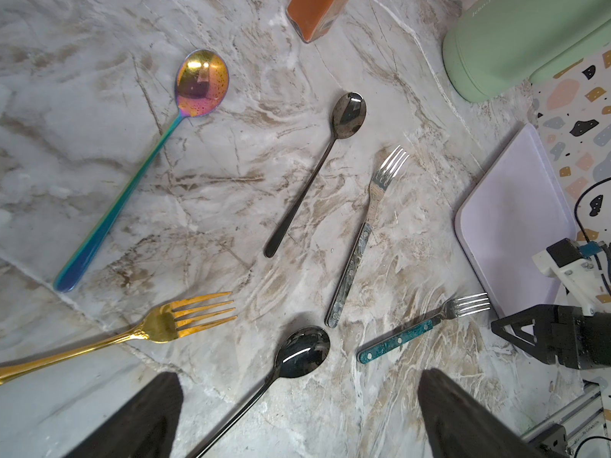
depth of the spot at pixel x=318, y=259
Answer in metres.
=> 0.264 m
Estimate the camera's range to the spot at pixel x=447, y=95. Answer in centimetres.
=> 43.8 cm
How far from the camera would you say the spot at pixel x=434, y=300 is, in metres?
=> 0.341 m
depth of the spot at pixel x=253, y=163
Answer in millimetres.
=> 246 mm
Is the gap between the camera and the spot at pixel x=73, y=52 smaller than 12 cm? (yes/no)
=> no
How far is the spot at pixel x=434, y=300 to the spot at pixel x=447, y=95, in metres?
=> 0.319 m
